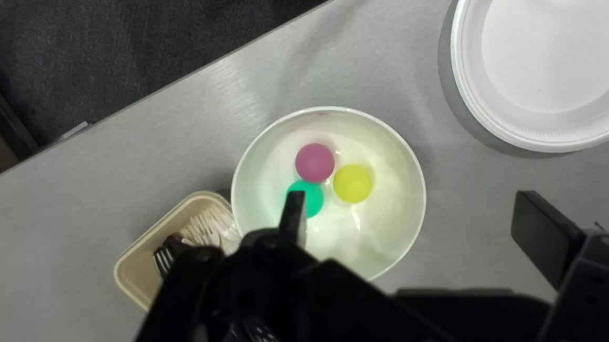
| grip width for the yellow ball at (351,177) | 38mm |
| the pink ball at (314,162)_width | 38mm |
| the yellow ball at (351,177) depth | 383mm |
